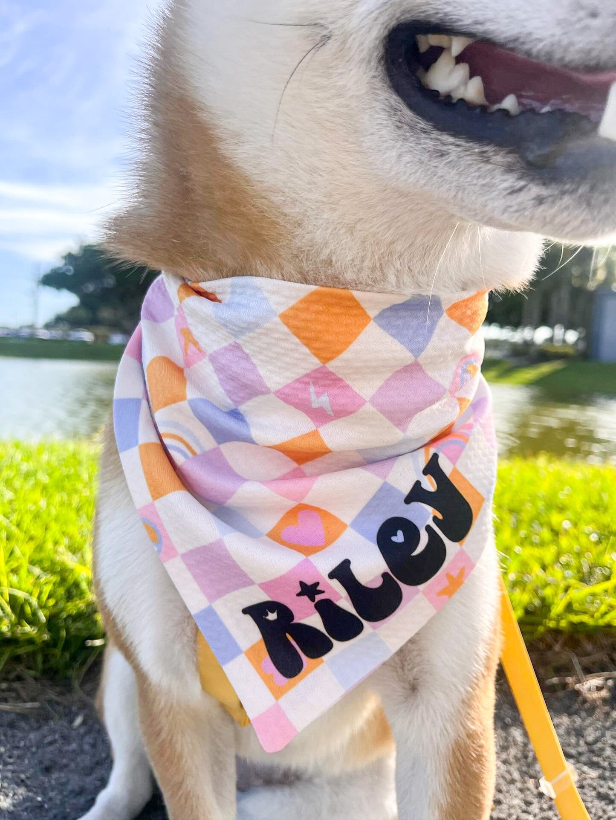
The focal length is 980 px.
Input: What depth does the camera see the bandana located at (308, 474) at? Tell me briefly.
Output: That's 0.467 m.
